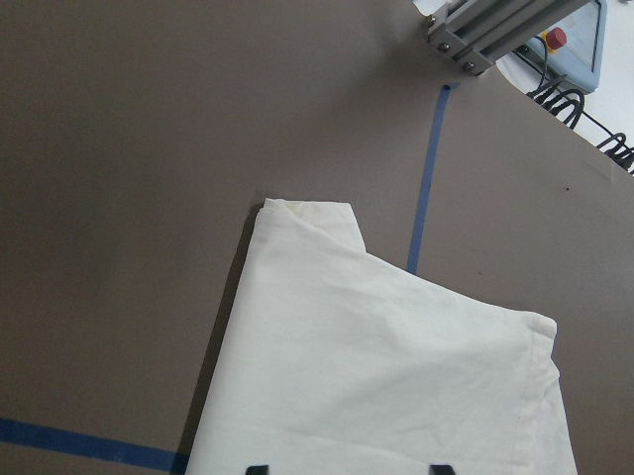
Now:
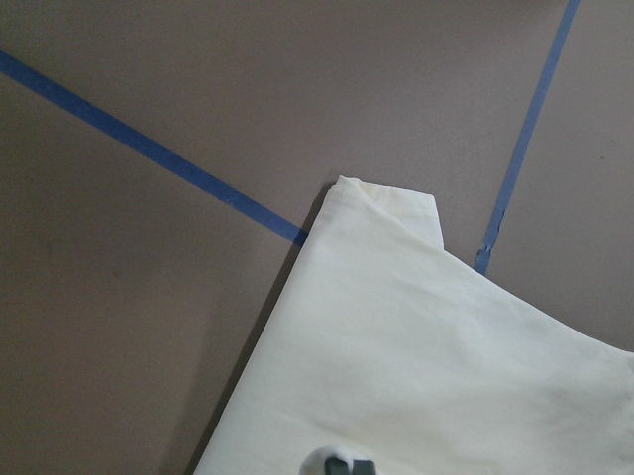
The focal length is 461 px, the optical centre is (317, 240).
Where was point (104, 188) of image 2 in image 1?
out of view
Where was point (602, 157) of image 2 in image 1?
[479, 273]
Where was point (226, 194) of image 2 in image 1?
[114, 454]
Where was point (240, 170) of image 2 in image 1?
[126, 419]
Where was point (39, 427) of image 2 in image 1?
out of view
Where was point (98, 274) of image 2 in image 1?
out of view
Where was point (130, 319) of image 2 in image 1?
out of view
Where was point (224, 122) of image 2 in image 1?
[99, 368]
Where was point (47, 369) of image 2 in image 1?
out of view
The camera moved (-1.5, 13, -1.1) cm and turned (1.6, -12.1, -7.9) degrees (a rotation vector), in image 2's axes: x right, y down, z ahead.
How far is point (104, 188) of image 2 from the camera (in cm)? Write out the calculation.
Match in image 1: out of view, so can't triangulate
Depth ≈ 24.0 cm
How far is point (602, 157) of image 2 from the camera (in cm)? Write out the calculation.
Match in image 1: (479, 273)
Lens distortion: small
Without the rotation = (479, 273) rotated by (-1.6, 12.1, 7.9) degrees = (592, 322)
Shift in y = 322 - 157 = 165 px
Pixels from centre = 322 - 240 = 82 px
Depth = (focal length * move down - pixels from centre * move ahead) / shift = (461 * 13 - 82 * (-1.1)) / 165 = (5993 - (-90.2)) / 165 = 6083.2 / 165 = 36.9 cm
